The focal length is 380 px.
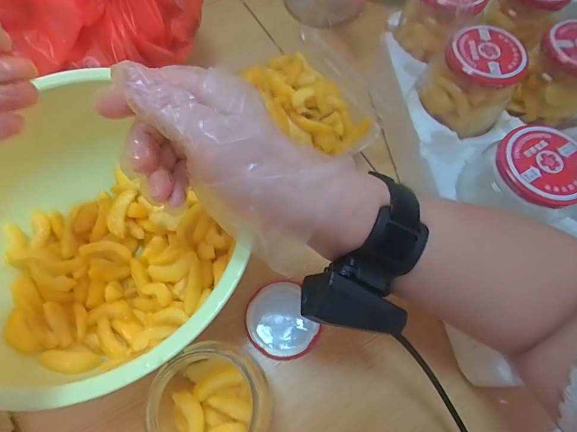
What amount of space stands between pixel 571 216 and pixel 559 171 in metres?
0.092

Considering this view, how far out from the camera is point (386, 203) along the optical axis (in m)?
0.235

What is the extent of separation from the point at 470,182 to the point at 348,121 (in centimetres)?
13.7

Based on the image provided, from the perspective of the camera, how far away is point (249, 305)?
0.359 m

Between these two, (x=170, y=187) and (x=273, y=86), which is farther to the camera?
(x=273, y=86)

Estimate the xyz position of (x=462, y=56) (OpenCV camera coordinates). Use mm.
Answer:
(156, -143, 337)

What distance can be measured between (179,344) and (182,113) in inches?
5.40

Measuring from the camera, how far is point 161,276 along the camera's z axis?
33.7 centimetres

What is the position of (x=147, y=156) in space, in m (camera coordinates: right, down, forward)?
(-0.086, -0.037, 0.231)

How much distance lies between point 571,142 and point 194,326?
12.64 inches

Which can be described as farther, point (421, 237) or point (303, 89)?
point (303, 89)

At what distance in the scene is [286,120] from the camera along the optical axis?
1.260 feet

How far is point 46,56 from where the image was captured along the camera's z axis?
1.114ft

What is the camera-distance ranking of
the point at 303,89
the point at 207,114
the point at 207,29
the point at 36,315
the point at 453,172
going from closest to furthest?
the point at 207,114
the point at 36,315
the point at 453,172
the point at 303,89
the point at 207,29

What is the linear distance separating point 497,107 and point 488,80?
3.5 centimetres

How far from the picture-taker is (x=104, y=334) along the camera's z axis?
1.034 feet

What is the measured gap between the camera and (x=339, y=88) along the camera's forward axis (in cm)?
42.2

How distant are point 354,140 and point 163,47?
0.215 meters

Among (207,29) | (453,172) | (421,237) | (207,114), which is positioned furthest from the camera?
(207,29)

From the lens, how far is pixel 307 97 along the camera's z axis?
1.292 feet

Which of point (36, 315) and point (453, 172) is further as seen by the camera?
point (453, 172)

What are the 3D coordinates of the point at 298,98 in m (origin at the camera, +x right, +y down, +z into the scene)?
(0.010, -0.123, 0.391)

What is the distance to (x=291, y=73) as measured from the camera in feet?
1.366
